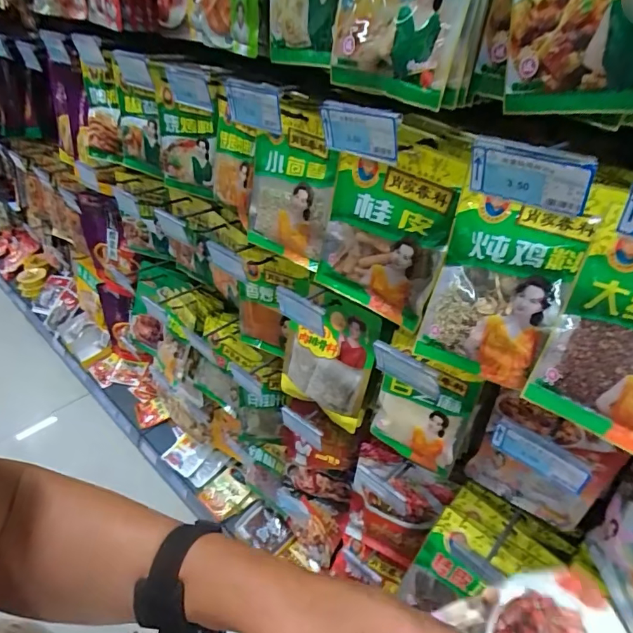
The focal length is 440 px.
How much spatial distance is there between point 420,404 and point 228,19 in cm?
53.5

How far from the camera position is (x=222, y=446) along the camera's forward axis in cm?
125.8

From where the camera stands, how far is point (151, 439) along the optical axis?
141.5cm

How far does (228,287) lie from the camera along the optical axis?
95.6cm

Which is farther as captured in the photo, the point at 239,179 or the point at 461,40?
the point at 239,179

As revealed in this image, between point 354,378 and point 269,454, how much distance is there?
17.80 inches

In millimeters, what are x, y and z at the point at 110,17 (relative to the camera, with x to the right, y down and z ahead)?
(-307, -446, 660)

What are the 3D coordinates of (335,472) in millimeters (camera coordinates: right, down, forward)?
(35, 284, 806)

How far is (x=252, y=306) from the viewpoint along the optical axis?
814 mm

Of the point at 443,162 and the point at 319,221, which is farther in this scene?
the point at 319,221

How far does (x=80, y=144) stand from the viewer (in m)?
1.00

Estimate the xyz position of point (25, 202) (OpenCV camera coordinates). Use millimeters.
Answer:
(-1005, -393, 1529)

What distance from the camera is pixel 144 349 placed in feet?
3.83

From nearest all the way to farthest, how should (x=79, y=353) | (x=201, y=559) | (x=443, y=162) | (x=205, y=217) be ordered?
(x=201, y=559) < (x=443, y=162) < (x=205, y=217) < (x=79, y=353)

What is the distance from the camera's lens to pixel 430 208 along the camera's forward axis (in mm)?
462

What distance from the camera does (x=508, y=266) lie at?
385 millimetres

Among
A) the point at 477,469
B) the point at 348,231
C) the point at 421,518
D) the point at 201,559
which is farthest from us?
the point at 421,518

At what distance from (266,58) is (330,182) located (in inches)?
6.57

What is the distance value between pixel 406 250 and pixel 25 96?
4.499ft

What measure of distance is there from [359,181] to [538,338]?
0.25 meters

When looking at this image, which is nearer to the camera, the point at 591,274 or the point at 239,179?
the point at 591,274

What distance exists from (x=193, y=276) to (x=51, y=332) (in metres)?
1.16

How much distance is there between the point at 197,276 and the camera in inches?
39.29
